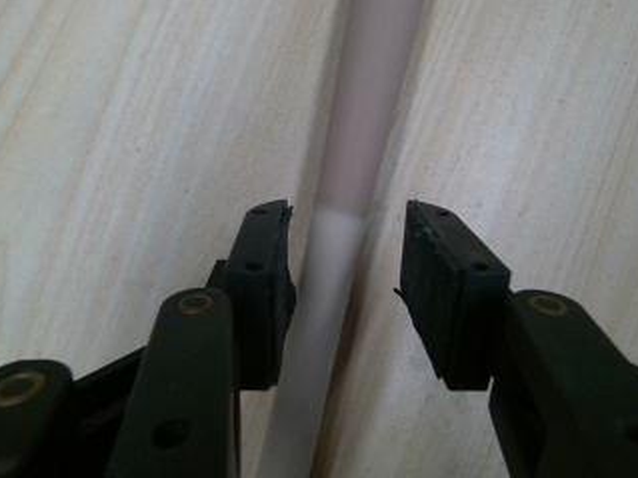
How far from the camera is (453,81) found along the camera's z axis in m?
0.134

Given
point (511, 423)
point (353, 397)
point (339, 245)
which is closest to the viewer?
point (511, 423)

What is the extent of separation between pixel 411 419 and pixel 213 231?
3.16 inches

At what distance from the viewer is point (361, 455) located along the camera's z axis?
12.6 centimetres

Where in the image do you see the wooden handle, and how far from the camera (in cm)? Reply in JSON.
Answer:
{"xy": [365, 127], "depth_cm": 10.5}

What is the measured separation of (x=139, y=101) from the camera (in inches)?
5.10

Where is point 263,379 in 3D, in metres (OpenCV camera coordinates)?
(-0.010, 0.026, 0.079)

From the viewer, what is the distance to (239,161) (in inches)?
5.11

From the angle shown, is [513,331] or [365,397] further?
[365,397]

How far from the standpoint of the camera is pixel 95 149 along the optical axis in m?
0.128

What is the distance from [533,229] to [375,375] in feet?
0.214

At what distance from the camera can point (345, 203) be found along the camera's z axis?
104 mm

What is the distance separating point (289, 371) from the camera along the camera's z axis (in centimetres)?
10.7

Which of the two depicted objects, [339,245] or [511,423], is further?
[339,245]

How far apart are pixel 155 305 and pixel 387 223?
0.237ft

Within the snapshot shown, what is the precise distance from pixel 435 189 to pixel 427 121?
2.1cm

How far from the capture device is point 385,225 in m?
0.130

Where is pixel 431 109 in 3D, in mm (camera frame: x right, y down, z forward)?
(34, -40, 133)
